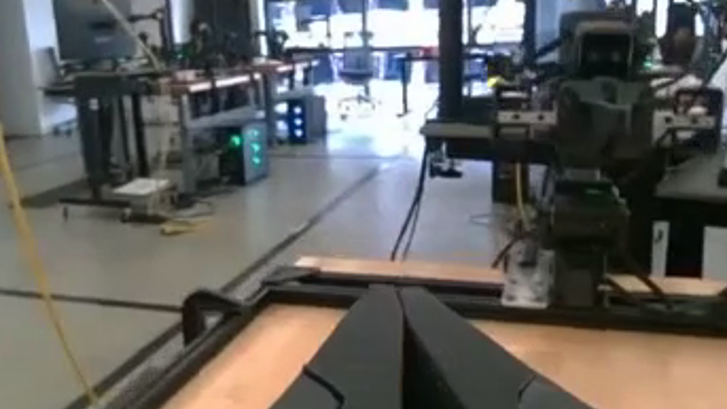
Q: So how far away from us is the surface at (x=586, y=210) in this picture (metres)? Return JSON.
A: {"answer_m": 0.733}
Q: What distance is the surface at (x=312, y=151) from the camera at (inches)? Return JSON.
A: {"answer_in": 229.2}
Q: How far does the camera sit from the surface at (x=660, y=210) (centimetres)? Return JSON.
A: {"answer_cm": 109.4}
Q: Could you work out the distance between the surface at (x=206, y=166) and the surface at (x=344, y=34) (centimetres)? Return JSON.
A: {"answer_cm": 157.0}
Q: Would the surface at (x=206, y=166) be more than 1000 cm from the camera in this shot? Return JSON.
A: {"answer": false}
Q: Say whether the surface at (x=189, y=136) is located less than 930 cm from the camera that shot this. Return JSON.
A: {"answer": true}
